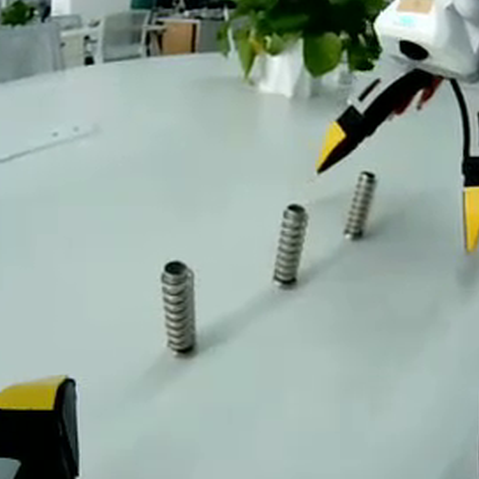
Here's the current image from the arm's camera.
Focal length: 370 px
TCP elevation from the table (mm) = 59
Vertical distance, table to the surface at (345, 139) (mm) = 70
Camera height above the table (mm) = 169
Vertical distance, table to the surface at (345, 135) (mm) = 74
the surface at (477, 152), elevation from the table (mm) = 103
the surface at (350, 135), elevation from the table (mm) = 75
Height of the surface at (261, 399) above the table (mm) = 0
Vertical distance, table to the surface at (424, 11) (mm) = 189
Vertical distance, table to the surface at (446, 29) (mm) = 181
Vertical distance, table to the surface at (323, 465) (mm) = 0
